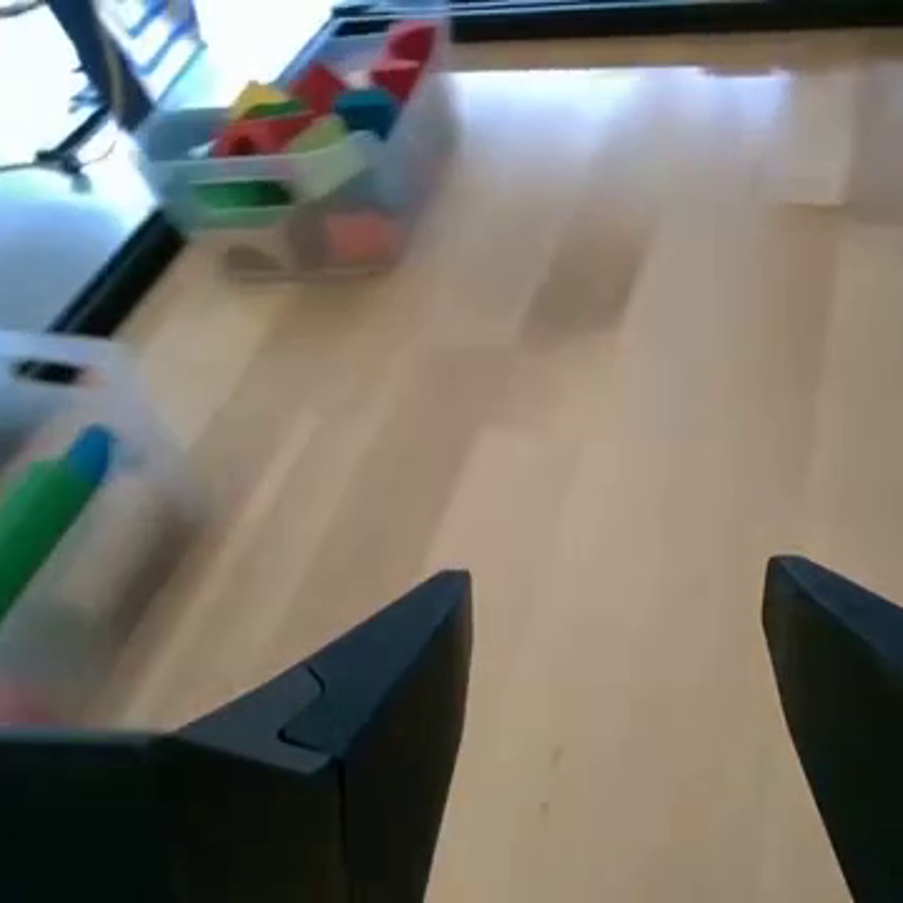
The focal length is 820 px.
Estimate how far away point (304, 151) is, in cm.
40.4
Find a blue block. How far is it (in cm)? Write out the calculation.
Position in the image: (367, 109)
Opposite edges: (337, 100), (397, 118)
Size in pixels = √((397 − 337)² + (118 − 100)²) = 63 px
Real size ≈ 3.3 cm
Distance = focal length × real size ÷ size in pixels = 820 × 3.3 ÷ 63 = 43.0 cm
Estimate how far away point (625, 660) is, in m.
0.287
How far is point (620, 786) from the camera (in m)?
0.261
